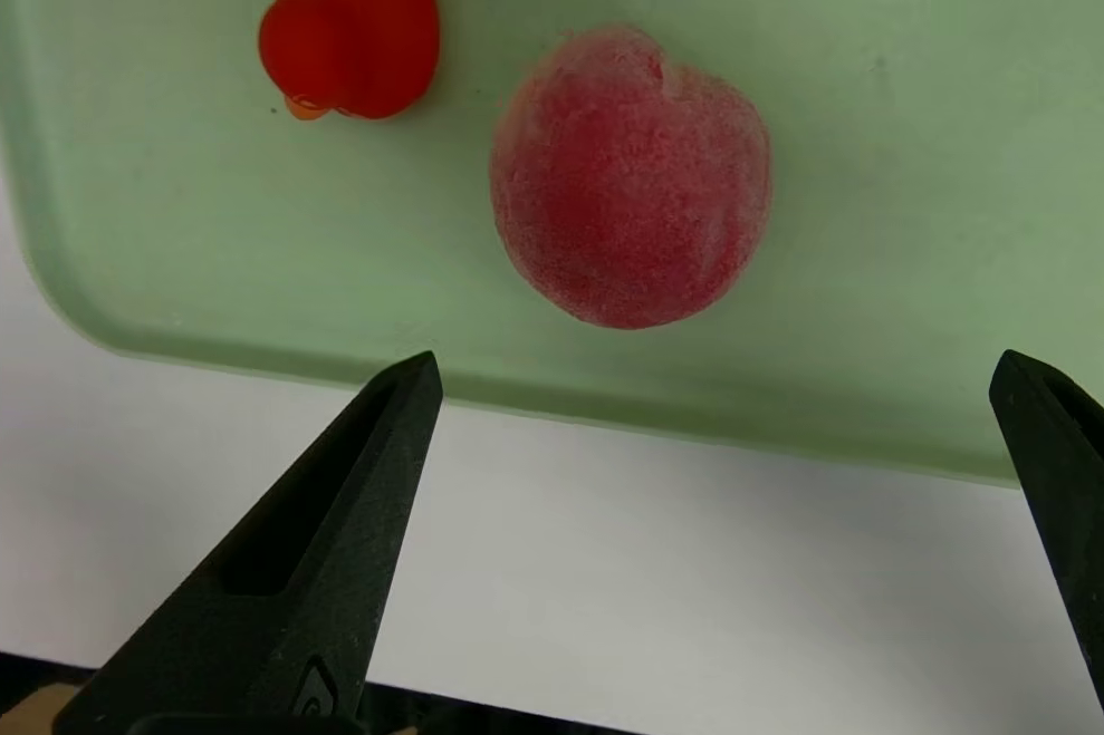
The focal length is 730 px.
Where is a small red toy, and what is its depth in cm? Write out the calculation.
Location: (349, 51)
Endpoints: (261, 59), (438, 59)
Apparent size = 438 − 261 = 177 px
Actual size ≈ 4.4 cm
Depth = focal length × actual size ÷ apparent size = 730 × 4.4 ÷ 177 = 18.1 cm
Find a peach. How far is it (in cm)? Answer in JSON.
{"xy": [632, 137], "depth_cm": 14.5}
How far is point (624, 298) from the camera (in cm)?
16.6
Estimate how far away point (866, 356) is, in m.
0.228
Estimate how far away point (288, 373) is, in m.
0.254
